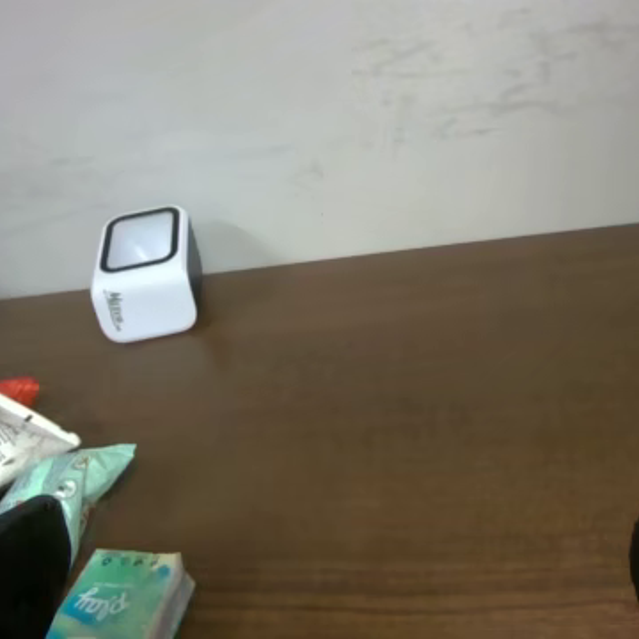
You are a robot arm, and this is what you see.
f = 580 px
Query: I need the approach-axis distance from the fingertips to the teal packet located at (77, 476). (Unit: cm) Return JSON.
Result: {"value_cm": 18.2}
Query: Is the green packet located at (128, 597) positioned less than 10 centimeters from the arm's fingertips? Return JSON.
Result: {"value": false}
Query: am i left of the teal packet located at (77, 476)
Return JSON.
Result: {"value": false}
